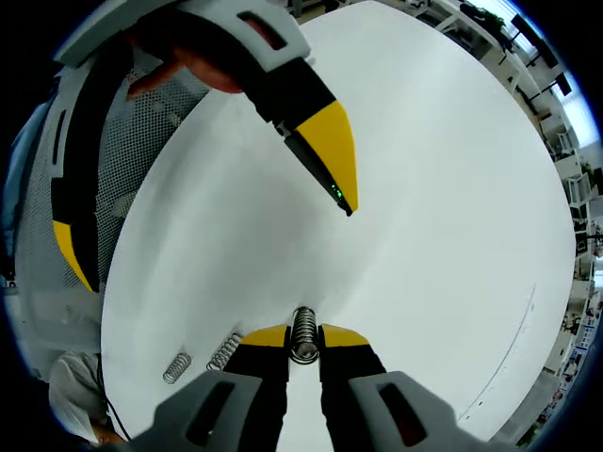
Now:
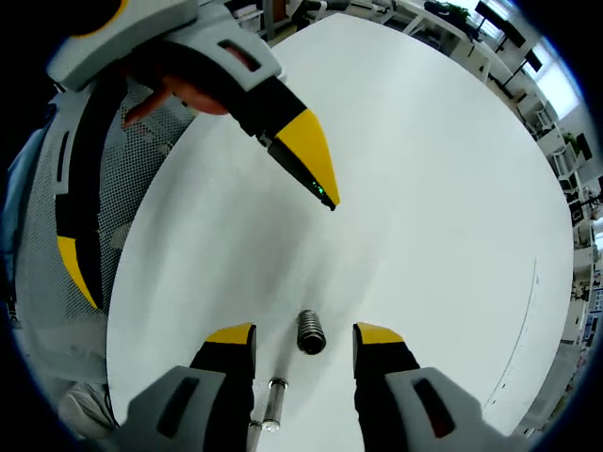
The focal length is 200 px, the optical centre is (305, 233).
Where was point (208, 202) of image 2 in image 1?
[214, 182]
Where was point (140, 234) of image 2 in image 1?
[143, 208]
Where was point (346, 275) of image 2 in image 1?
[347, 276]
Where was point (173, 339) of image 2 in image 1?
[167, 316]
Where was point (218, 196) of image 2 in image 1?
[225, 176]
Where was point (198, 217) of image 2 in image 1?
[202, 197]
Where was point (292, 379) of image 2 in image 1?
hidden
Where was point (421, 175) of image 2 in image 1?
[440, 183]
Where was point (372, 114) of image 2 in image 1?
[399, 109]
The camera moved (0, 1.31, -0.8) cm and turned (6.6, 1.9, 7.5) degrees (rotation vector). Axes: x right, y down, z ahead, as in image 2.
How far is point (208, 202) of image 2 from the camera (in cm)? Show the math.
Same point in image 1: (214, 182)
Lens distortion: too large to triangulate
Estimated depth ≈ 16.7 cm
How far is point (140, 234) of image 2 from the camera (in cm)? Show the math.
Same point in image 1: (143, 208)
Lens distortion: too large to triangulate
Estimated depth ≈ 15.9 cm
